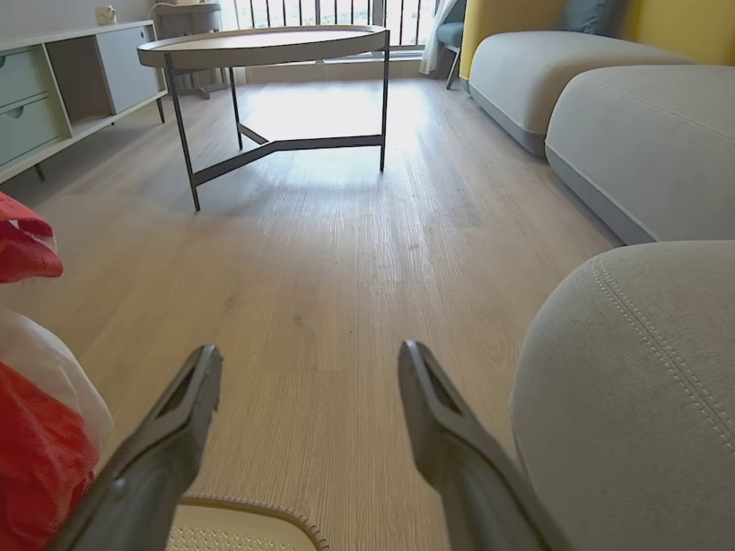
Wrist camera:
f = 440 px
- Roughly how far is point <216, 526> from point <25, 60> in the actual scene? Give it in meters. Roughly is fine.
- 1.7 metres.
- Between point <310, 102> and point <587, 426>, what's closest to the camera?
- Point <587, 426>.
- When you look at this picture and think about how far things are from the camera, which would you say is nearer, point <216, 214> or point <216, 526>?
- Point <216, 526>.
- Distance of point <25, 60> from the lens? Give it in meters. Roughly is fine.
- 1.3 metres.
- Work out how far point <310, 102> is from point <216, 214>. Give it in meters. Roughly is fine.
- 1.5 metres.
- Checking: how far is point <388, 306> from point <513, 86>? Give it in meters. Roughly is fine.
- 1.3 metres.
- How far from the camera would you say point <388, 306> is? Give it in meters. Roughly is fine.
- 1.0 metres.
